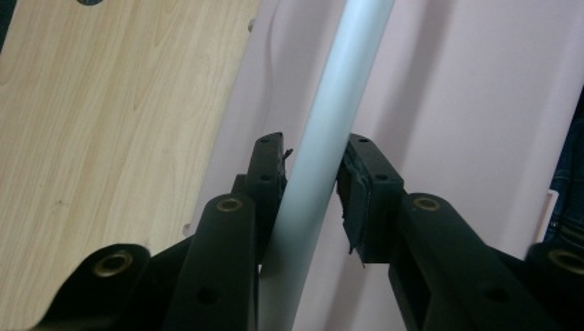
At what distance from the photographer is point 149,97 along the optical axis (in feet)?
1.093

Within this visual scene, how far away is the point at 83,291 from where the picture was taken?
5.4 centimetres

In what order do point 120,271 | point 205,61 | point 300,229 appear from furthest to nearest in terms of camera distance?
point 205,61, point 300,229, point 120,271

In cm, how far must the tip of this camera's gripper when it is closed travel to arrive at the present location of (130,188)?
29.2

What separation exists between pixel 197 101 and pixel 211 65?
0.042 metres

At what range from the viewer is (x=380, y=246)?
0.283 feet

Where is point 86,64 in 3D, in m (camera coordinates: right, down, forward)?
(-0.238, -0.117, 0.342)

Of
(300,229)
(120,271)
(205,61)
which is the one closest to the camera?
(120,271)

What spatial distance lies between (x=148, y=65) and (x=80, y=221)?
0.192m

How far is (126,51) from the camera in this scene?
33.8cm

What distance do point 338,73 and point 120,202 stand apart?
0.325 meters

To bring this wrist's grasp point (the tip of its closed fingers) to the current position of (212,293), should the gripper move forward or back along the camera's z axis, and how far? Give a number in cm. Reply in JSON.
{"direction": "back", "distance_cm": 5.4}

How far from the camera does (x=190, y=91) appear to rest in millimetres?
329

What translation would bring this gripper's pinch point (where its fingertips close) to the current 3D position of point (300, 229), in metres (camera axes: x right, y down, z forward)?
(-0.002, 0.024, -0.019)

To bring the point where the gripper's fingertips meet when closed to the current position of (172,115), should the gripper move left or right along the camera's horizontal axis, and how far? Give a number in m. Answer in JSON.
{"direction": "left", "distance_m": 0.137}

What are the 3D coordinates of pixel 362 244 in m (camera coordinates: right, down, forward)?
(0.021, 0.023, 0.087)

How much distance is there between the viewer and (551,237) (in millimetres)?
291

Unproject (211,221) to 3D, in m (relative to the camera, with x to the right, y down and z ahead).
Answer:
(-0.019, 0.013, 0.072)

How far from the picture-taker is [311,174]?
0.089 m

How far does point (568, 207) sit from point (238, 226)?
357 mm

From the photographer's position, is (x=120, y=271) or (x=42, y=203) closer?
(x=120, y=271)

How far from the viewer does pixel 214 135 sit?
32.5 centimetres

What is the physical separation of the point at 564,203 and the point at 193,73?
402 mm

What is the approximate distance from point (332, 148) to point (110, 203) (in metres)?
0.328

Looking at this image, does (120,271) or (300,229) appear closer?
(120,271)

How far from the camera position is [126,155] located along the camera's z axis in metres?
0.333
